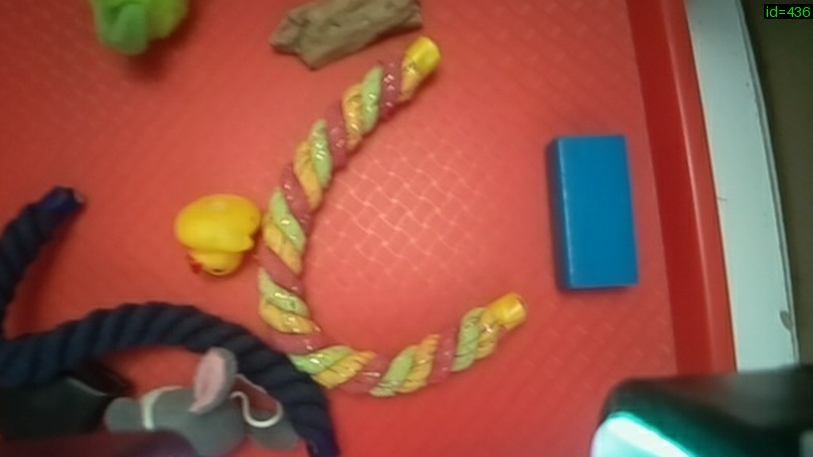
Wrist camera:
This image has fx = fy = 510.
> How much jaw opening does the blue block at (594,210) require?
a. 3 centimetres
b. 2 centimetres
a. 3 centimetres
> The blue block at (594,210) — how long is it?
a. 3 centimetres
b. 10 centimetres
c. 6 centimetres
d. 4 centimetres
c. 6 centimetres
